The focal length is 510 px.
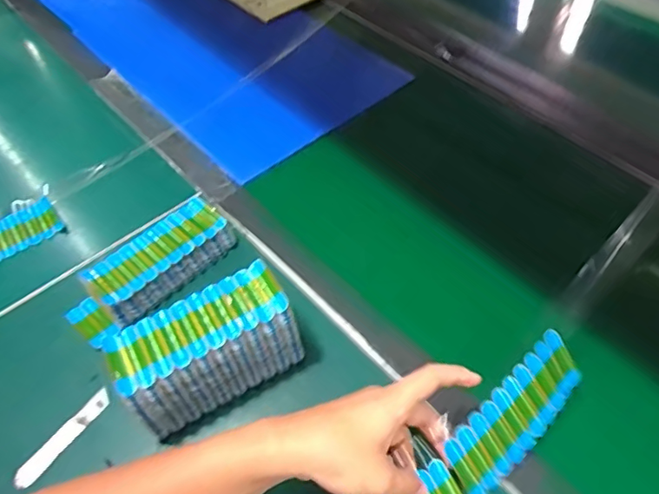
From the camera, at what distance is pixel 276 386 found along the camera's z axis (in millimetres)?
512

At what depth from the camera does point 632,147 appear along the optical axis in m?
1.03

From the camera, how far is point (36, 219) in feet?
2.07

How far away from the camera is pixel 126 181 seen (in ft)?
2.24

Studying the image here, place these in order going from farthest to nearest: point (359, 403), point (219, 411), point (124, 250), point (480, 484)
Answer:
point (124, 250) > point (219, 411) > point (480, 484) > point (359, 403)

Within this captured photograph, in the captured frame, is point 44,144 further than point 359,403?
Yes

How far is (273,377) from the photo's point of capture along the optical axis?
0.51 meters

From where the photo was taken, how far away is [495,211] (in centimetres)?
99.6

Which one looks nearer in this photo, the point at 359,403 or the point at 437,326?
the point at 359,403

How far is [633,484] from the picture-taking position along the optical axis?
0.69 metres

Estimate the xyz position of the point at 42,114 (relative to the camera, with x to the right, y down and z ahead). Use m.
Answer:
(-0.586, -0.272, 1.055)

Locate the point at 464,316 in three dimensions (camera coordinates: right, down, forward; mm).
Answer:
(284, 145, 1075)

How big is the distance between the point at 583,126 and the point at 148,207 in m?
0.85

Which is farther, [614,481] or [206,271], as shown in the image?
[614,481]

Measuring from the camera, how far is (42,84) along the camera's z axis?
0.99m

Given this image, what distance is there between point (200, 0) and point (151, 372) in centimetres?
84.4

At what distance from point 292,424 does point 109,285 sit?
285 millimetres

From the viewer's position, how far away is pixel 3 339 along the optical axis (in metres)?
0.55

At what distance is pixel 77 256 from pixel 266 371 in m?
0.28

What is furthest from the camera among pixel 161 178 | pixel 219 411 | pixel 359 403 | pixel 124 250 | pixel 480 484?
pixel 161 178

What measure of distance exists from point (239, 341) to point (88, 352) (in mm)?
193

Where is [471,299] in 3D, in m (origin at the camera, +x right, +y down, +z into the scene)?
(0.298, 0.108, 1.065)

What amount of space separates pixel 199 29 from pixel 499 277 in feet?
2.68
